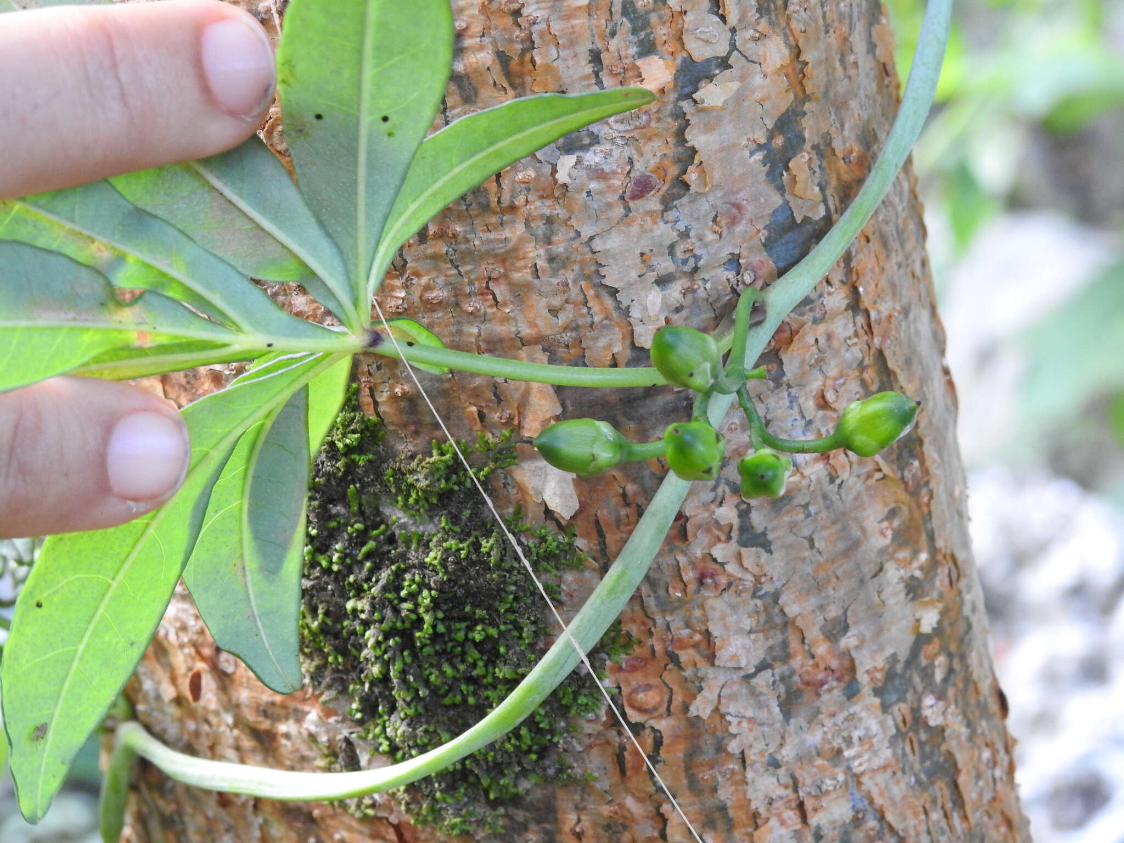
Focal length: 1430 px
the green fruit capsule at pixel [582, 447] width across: 0.6 centimeters
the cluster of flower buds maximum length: 4.2 centimeters
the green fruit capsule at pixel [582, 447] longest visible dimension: 1.0 centimeters
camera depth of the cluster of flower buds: 15.1 centimeters
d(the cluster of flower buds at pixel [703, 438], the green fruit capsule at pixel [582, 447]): 1.4 centimeters
